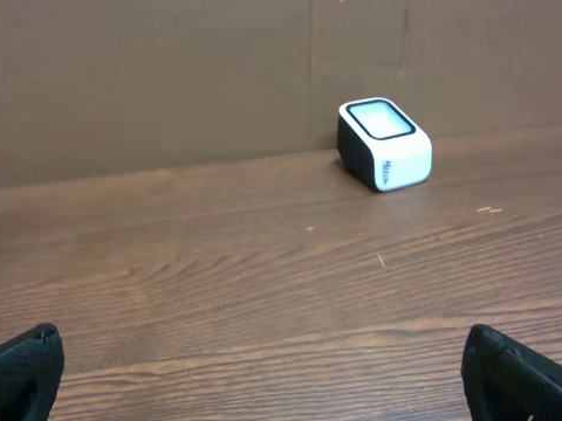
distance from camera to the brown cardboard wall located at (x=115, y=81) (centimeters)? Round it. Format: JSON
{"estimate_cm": 55}
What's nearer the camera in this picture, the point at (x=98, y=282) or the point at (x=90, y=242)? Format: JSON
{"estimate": "point at (x=98, y=282)"}
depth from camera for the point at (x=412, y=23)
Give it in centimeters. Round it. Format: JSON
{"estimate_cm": 58}
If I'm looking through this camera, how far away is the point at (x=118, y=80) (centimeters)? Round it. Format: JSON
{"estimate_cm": 55}
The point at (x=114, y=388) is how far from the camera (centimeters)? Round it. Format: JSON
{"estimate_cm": 27}
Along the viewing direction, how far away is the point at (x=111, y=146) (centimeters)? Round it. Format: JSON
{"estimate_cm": 59}
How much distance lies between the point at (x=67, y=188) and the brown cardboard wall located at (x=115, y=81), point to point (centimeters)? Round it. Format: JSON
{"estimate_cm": 18}
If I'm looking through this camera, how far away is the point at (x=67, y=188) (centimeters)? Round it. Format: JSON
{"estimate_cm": 56}
